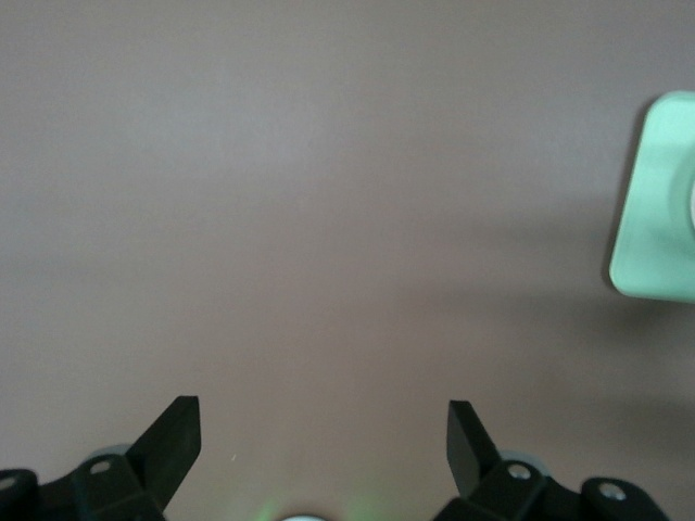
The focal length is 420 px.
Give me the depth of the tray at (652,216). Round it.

57 centimeters

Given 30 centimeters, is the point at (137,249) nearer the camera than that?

Nope

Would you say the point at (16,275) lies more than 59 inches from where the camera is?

Nope

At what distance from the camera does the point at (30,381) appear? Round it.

67 centimeters

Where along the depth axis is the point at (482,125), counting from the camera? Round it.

56 centimeters

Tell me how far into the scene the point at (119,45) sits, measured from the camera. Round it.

56 centimeters

